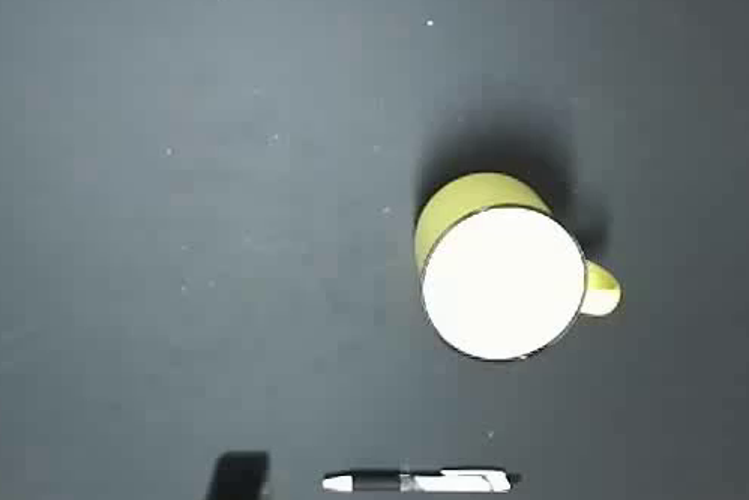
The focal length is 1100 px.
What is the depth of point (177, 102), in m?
0.650
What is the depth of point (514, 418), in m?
0.762
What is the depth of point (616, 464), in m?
0.787
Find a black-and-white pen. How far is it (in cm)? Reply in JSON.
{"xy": [439, 481], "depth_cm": 77.3}
